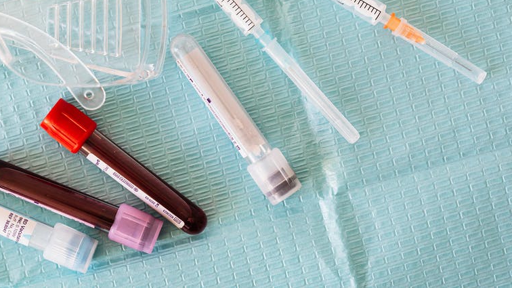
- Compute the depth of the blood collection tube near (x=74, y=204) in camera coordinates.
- About 37.4 centimeters
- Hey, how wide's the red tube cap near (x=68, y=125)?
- About 1.6 centimeters
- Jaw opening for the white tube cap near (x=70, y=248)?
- About 1.6 centimeters
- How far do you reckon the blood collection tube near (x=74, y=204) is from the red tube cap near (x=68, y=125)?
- About 3.4 centimeters
